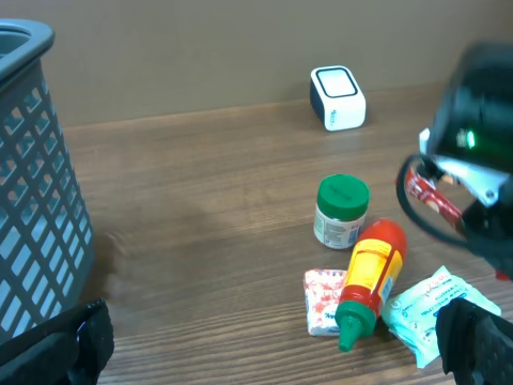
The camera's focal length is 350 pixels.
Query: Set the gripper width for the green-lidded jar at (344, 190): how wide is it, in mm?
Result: 63 millimetres
